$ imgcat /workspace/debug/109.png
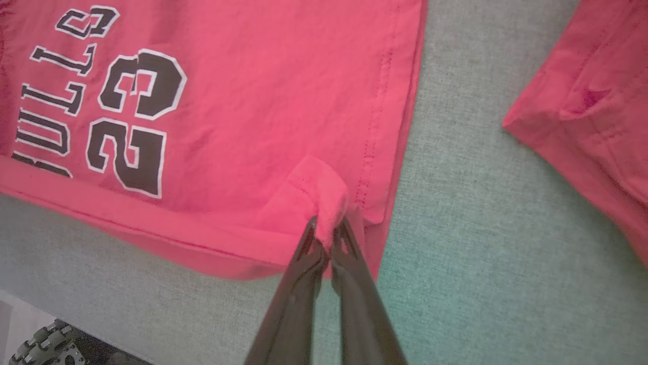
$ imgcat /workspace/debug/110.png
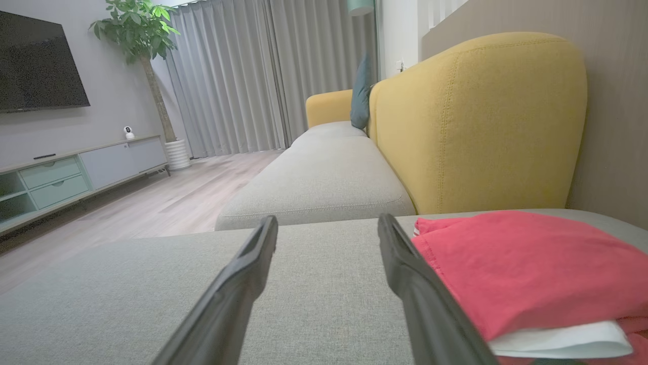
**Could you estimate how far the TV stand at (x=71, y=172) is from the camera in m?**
1.866 m

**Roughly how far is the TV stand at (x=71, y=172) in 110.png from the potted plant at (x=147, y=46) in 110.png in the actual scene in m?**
1.788 m

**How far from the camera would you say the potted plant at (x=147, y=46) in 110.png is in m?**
2.763 m

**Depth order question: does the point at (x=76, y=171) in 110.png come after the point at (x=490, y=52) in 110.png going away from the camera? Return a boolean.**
true

